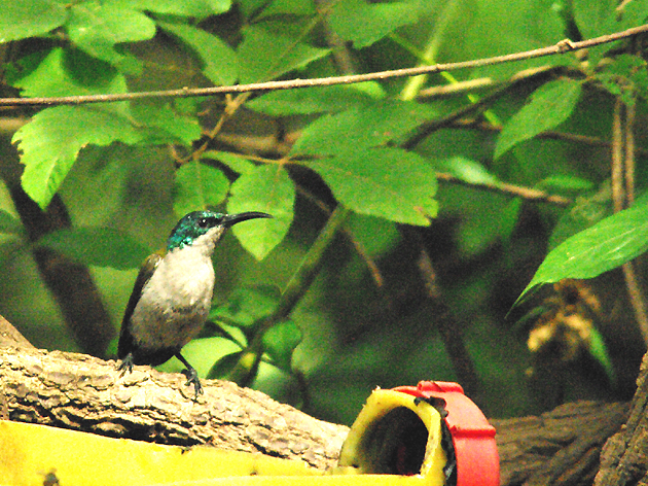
width across the bird perched on log (mm): 39
lens-to-thin twig at (x=625, y=200) distance (mm): 583
the bird perched on log z-depth (mm): 604
estimated 3D distance, the leaf stem at (x=450, y=12) to the red plastic lid at (x=467, y=463) (mm): 367
